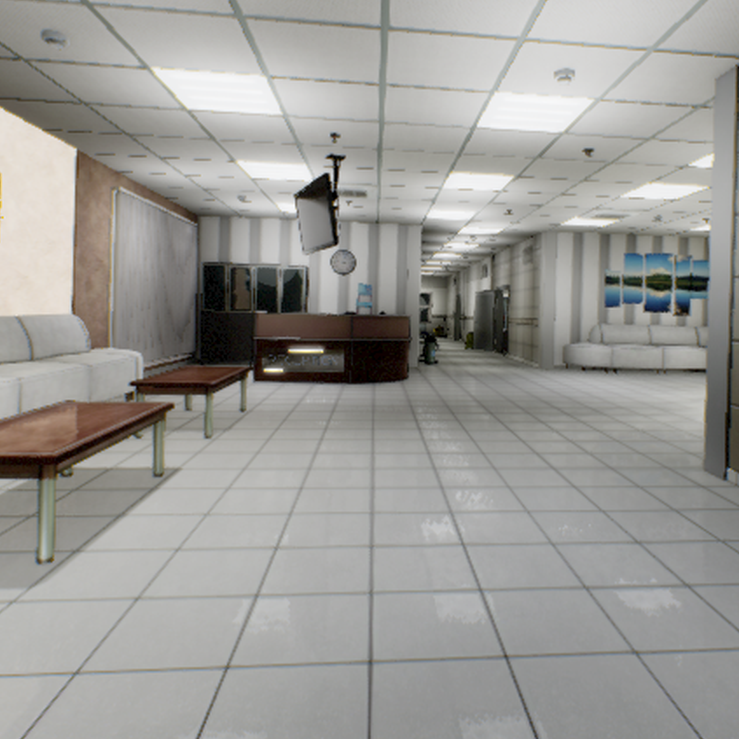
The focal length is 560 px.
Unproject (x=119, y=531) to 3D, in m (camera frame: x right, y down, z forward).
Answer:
(-1.36, 0.88, 3.41)

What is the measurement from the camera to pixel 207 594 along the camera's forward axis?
2.67 metres

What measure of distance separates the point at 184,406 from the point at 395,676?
5947mm

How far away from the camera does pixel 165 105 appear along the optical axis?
5.70m

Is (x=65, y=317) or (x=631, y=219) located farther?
(x=631, y=219)

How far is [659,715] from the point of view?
1.81 m

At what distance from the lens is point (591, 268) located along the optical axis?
41.9 ft

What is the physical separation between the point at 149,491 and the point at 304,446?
1.56m

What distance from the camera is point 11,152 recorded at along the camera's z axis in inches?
252

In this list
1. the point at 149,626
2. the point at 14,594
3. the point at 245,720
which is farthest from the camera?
the point at 14,594

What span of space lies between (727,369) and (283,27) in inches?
167

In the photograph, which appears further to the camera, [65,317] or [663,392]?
[663,392]

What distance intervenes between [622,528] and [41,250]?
702 centimetres

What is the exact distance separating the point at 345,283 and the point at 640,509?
32.7ft

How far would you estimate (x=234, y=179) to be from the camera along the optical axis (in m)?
8.87

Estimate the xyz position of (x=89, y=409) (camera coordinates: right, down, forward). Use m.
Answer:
(-1.89, 0.24, 4.15)

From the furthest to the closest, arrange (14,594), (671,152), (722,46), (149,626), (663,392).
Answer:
1. (663,392)
2. (671,152)
3. (722,46)
4. (14,594)
5. (149,626)

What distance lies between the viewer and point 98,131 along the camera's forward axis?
22.2 feet

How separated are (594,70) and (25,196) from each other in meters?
6.27

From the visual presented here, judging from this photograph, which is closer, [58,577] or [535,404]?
[58,577]

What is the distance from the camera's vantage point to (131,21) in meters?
4.00

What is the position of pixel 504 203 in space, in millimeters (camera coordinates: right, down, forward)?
(2485, -3058, 9748)

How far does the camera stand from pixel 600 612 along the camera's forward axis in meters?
2.42
